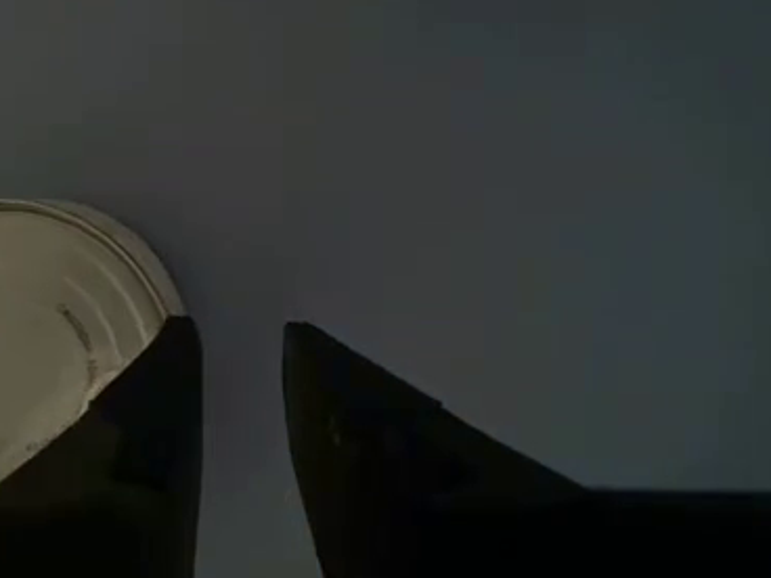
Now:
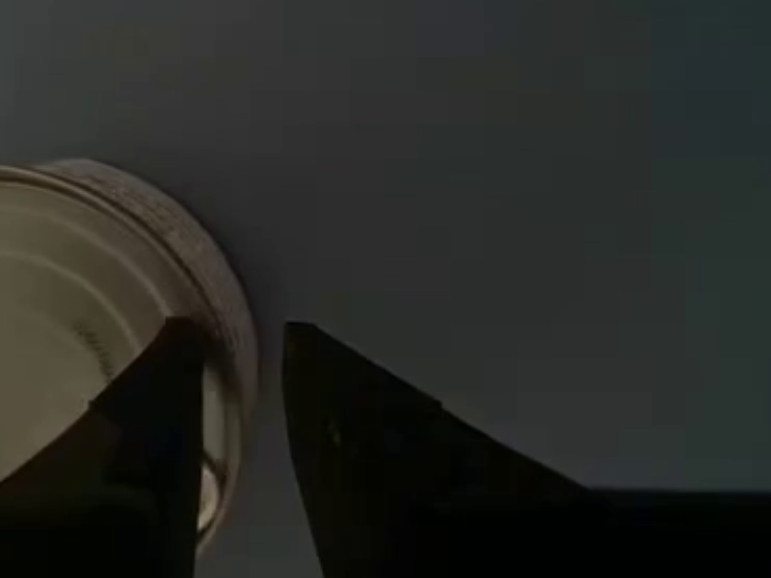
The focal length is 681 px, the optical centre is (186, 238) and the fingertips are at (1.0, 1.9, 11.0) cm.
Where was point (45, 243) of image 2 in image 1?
[40, 255]
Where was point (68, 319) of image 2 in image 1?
[52, 304]
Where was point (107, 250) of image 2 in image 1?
[89, 258]
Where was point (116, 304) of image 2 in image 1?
[92, 292]
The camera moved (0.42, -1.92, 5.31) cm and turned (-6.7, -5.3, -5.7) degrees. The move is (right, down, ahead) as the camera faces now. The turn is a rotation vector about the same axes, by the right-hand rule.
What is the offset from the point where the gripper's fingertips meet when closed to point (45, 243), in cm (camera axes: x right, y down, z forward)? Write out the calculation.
Match in image 1: (40, 255)
Lens distortion: small
Without the rotation = (40, 255) rotated by (6.7, 5.3, 5.7) degrees = (107, 164)
Disparity in y = 164 - 243 = -79 px
Pixels from centre = 164 - 238 = -74 px
Depth = (focal length * move down - pixels from centre * move ahead) / disparity = (681 * (-1.92) - (-74) * 5.31) / (-79) = (-1307.52 - (-392.94)) / (-79) = -914.58 / (-79) = 11.6 cm
Right of the camera = (x - centre x) * depth / focal length = (45 - 186) * 11.6 / 681 = -2.4 cm
Down from the camera = (y - centre y) * depth / focal length = (243 - 238) * 11.6 / 681 = 0.1 cm
From the fingertips = (right, down, depth) - fingertips = (-2.4, 0.1, 11.6) - (1.0, 1.9, 11.0) = (-3.4, -1.8, 0.6) cm
Would the fingertips close on that exact spot? maybe
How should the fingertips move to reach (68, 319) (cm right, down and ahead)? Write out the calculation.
Match in image 1: (52, 304)
Lens distortion: small
Without the rotation = (52, 304) rotated by (6.7, 5.3, 5.7) degrees = (115, 214)
Disparity in y = 214 - 319 = -105 px
Pixels from centre = 214 - 238 = -24 px
Depth = (focal length * move down - pixels from centre * move ahead) / disparity = (681 * (-1.92) - (-24) * 5.31) / (-105) = (-1307.52 - (-127.44)) / (-105) = -1180.08 / (-105) = 11.2 cm
Right of the camera = (x - centre x) * depth / focal length = (68 - 186) * 11.2 / 681 = -1.9 cm
Down from the camera = (y - centre y) * depth / focal length = (319 - 238) * 11.2 / 681 = 1.3 cm
From the fingertips = (right, down, depth) - fingertips = (-1.9, 1.3, 11.2) - (1.0, 1.9, 11.0) = (-2.9, -0.6, 0.2) cm
Would the fingertips close on that exact spot? maybe
